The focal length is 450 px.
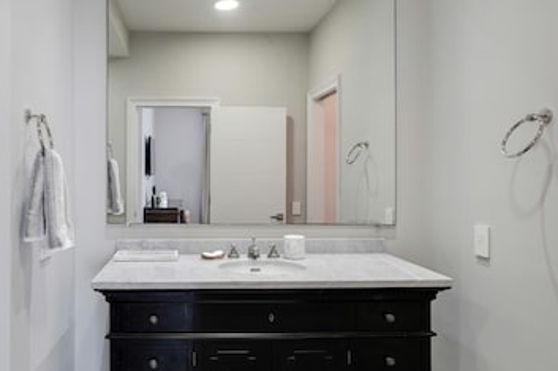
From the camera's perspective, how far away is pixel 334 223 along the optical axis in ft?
8.12

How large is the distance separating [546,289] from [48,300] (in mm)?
1882

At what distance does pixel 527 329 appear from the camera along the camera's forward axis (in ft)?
6.25

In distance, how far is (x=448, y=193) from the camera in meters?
2.37

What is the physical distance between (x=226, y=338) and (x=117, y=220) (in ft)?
2.90

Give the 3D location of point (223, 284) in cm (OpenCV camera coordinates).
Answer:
(-22, 38, 174)

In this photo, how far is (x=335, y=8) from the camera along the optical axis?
2.46 m

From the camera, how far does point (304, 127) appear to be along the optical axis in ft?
7.97

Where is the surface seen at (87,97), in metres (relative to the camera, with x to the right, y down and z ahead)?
(-0.99, -0.46, 2.19)

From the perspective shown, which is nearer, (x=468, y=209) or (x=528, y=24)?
(x=528, y=24)

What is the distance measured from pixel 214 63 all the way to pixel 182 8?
1.09 feet

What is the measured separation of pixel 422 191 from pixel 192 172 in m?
1.22

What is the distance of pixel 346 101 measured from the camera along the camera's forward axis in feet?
8.08

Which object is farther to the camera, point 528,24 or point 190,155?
point 190,155

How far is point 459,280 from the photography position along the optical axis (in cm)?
231

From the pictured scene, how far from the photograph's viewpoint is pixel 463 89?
2.25 meters

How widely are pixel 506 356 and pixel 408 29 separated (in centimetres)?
160

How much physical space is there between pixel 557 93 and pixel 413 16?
1.01m

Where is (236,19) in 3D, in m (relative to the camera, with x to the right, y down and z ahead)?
(-0.23, -0.87, 2.35)

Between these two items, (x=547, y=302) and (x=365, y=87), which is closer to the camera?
(x=547, y=302)

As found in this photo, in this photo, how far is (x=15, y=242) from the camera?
1387 millimetres
